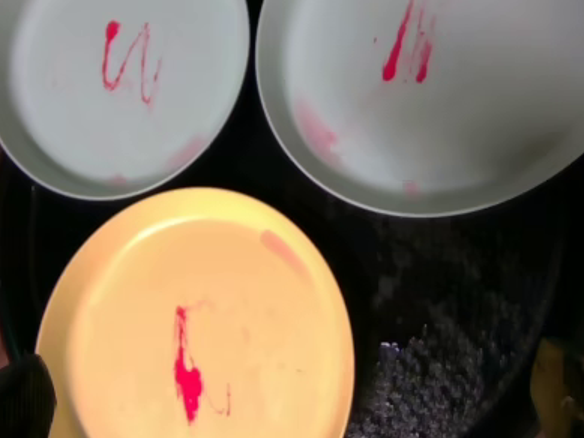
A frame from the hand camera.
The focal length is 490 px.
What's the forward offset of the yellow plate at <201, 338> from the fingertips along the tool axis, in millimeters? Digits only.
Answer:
140
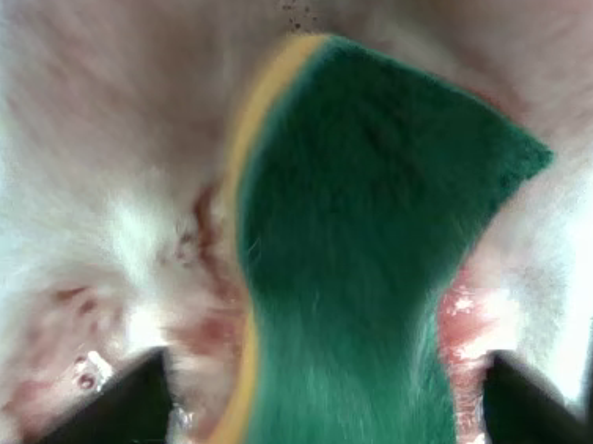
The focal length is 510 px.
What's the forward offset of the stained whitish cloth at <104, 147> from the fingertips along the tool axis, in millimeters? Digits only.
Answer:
45
